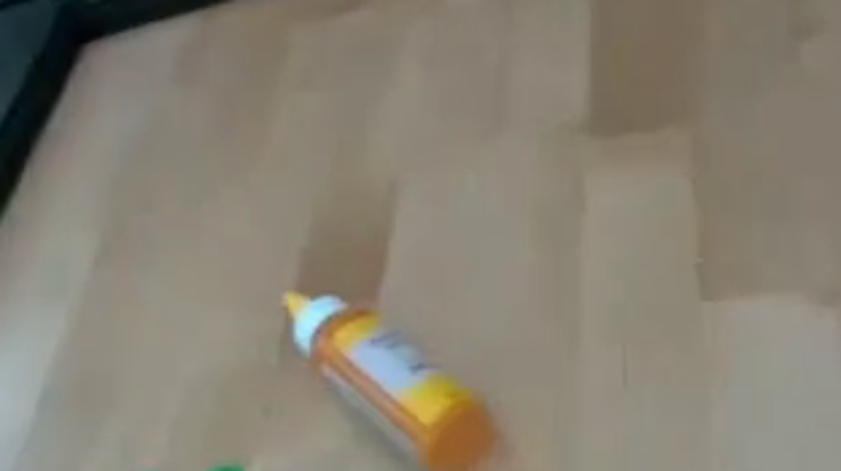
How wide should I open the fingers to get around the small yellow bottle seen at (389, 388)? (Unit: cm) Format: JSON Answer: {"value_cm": 3.3}
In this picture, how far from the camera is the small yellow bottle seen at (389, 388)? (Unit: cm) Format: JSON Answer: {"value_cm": 33.0}
